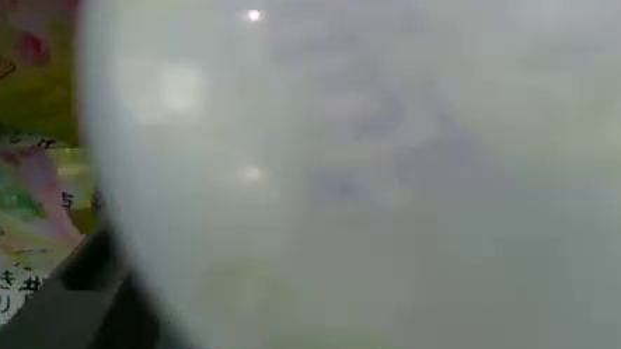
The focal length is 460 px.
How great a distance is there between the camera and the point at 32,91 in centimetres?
27.9

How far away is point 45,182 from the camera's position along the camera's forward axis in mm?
201

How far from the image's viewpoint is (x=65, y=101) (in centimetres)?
28.8

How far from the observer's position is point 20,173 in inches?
8.00

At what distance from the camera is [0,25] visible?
0.247m

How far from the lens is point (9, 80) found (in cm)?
27.2

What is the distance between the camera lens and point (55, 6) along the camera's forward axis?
240mm
